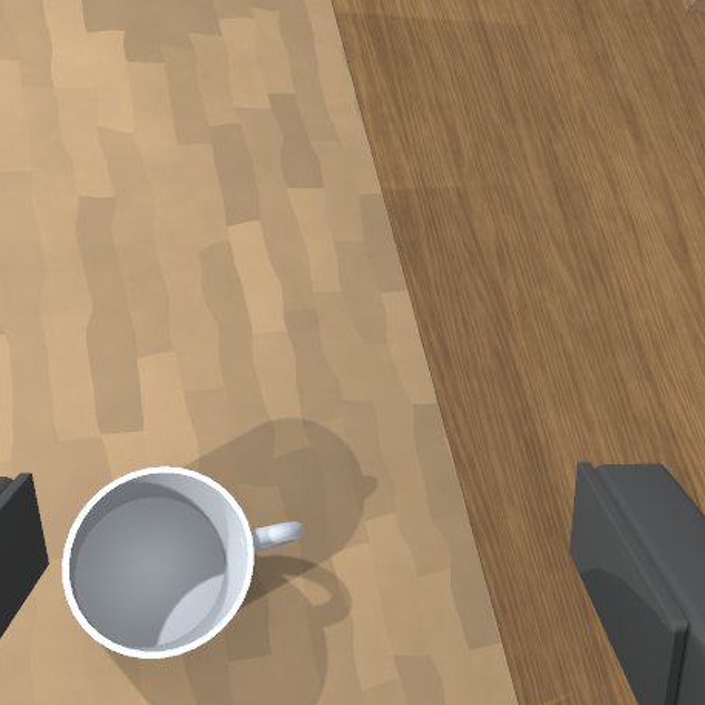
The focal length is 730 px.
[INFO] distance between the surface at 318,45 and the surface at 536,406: 104.4 cm
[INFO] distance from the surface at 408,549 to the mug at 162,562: 15.8 cm
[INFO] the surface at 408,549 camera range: 48.7 cm
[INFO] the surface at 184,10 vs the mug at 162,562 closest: the mug at 162,562
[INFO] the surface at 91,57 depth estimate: 53.8 cm
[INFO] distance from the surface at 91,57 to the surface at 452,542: 43.5 cm
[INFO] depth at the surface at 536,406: 149.6 cm
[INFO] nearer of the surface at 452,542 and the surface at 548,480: the surface at 452,542
